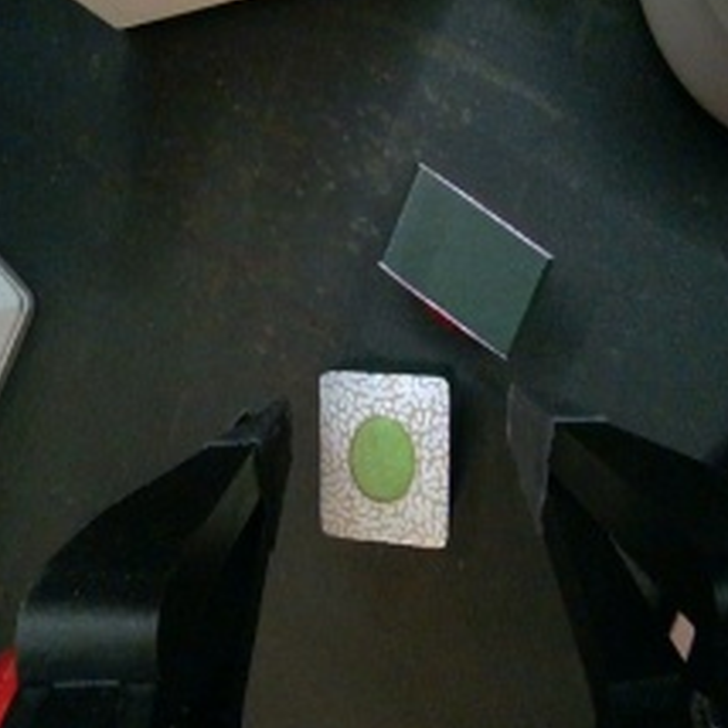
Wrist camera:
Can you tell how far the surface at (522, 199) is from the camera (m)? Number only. 0.162
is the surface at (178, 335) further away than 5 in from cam yes
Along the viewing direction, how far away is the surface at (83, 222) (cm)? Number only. 20.3
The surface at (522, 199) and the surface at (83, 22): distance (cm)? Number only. 16.7
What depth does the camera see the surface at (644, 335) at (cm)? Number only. 15.6
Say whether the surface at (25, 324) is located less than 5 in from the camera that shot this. no
